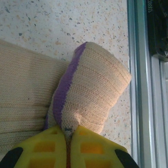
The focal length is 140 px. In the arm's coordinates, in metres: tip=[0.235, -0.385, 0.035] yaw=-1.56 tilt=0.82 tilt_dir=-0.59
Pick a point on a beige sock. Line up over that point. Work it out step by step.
Beige sock: pixel (94, 88)
Spot straight below the gripper: (51, 128)
Gap right in the picture ≈ 0.006 m
Gap up in the picture ≈ 0.029 m
Picture right, in the arm's axes = (cos(yaw), sin(yaw)) = (cos(-1.56), sin(-1.56)) = (0.011, -1.000)
Picture up, in the arm's axes = (-sin(yaw), cos(yaw)) = (1.000, 0.011)
Move = gap right * picture right + gap up * picture up = 0.006 * (0.011, -1.000) + 0.029 * (1.000, 0.011) = (0.029, -0.006) m
New position = tip + move = (0.235, -0.385) + (0.029, -0.006) = (0.264, -0.391) m
Length of the move = sqrt(0.029^2 + (-0.006)^2) = 0.030 m
Lined up before the move (within 0.02 m)? 0.030 >= 0.02, so no
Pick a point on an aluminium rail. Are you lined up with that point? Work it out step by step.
Aluminium rail: pixel (139, 88)
Spot straight below the gripper: (51, 128)
Gap right in the picture ≈ 0.148 m
Gap up in the picture ≈ 0.047 m
Picture right, in the arm's axes = (cos(yaw), sin(yaw)) = (cos(-1.56), sin(-1.56)) = (0.011, -1.000)
Picture up, in the arm's axes = (-sin(yaw), cos(yaw)) = (1.000, 0.011)
Move = gap right * picture right + gap up * picture up = 0.148 * (0.011, -1.000) + 0.047 * (1.000, 0.011) = (0.049, -0.147) m
New position = tip + move = (0.235, -0.385) + (0.049, -0.147) = (0.284, -0.532) m
Length of the move = sqrt(0.049^2 + (-0.147)^2) = 0.155 m
Lined up (within 0.02 m)? 0.155 >= 0.02, so no
